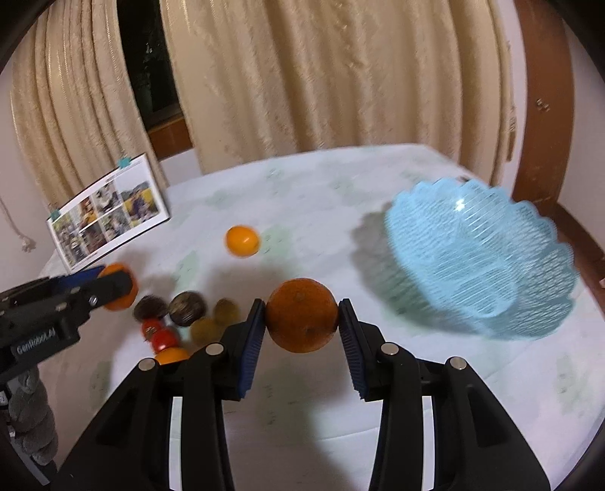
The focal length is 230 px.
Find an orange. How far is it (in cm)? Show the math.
Pixel: (242, 241)
Opposite edges: (242, 225), (242, 257)
Size in pixels = 257 - 225 = 32 px
True size ≈ 3.7 cm
Distance from the camera = focal length * true size / size in pixels = 230 * 3.7 / 32 = 26.6 cm
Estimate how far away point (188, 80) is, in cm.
46.5
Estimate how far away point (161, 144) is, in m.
0.64
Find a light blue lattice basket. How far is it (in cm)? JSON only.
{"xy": [486, 261], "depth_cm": 19.5}
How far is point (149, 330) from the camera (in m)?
0.18
